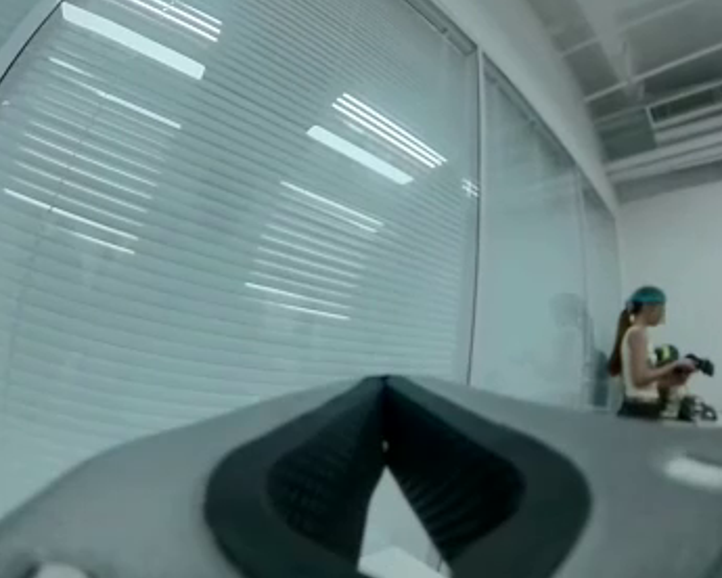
From the lens, the spot at pixel (628, 218) is about 265 centimetres away.
As the crow flies, the spot at pixel (183, 3) to the spot at pixel (82, 231) is 55 centimetres.
The spot at pixel (298, 235) and the spot at pixel (178, 254) sit about 25 centimetres from each other.
Out of the spot at pixel (178, 254) and the spot at pixel (298, 235), the one further from the camera is the spot at pixel (298, 235).
The distance of the spot at pixel (264, 99) from the spot at pixel (386, 156) is about 37 centimetres.
